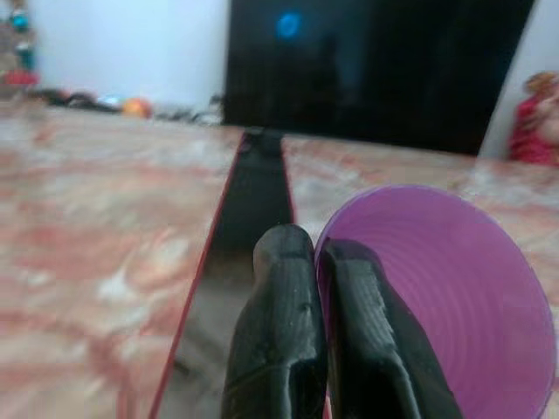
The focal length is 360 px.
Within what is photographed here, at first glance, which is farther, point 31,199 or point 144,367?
point 31,199

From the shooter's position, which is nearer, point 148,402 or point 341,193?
point 148,402

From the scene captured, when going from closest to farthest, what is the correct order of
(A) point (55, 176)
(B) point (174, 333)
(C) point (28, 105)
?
(B) point (174, 333) < (A) point (55, 176) < (C) point (28, 105)

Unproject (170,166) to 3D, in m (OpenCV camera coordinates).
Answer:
(-0.196, -0.075, 0.606)

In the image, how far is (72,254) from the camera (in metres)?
0.348

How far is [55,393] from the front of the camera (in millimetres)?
218

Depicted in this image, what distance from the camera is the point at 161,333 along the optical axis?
26.9 centimetres

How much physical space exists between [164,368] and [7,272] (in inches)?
7.38

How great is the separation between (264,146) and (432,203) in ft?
2.335

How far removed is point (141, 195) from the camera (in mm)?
488

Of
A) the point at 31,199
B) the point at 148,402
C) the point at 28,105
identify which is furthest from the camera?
the point at 28,105

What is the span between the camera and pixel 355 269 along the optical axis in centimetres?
7.3

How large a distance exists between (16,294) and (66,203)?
180 mm

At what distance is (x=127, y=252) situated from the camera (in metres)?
0.362

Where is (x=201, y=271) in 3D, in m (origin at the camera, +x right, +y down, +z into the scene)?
(-0.081, 0.061, 0.346)

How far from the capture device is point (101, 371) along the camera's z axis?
0.771 ft

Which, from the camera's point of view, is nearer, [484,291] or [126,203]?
[484,291]

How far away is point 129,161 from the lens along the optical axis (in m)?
0.611

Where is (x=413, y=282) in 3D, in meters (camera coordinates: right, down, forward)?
(0.049, 0.027, 0.132)

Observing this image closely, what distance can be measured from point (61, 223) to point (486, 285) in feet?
1.404

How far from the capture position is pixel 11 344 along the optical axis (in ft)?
0.811

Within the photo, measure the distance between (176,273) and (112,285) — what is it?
0.057 m

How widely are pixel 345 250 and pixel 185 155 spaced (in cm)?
63.7
